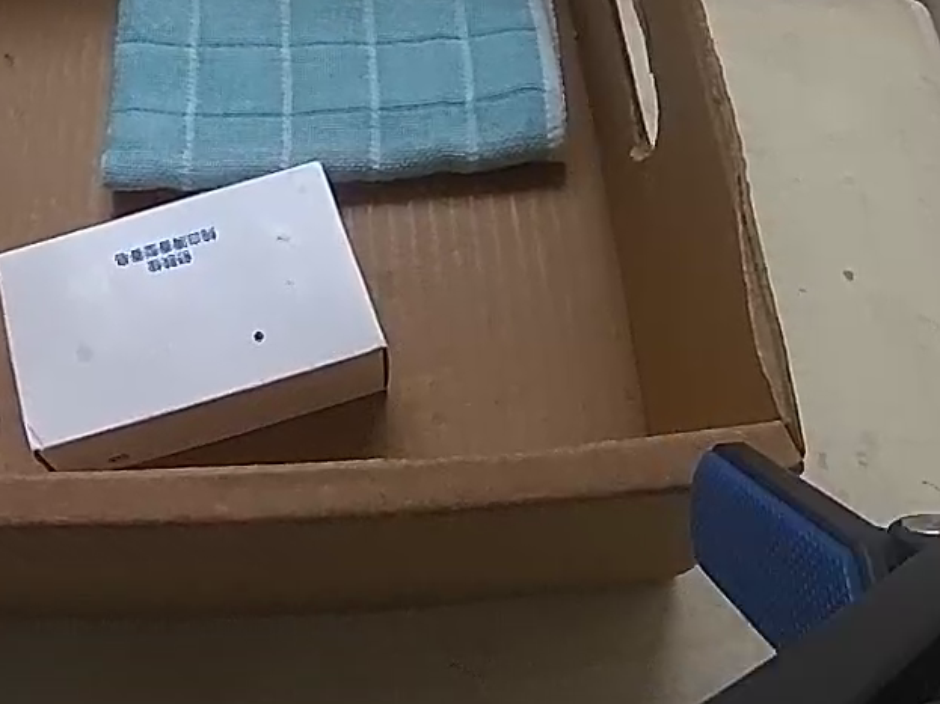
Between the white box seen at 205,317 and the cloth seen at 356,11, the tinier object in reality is the white box.
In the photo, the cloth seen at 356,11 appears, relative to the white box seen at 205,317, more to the right.
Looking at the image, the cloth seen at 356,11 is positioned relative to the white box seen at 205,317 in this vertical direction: up.
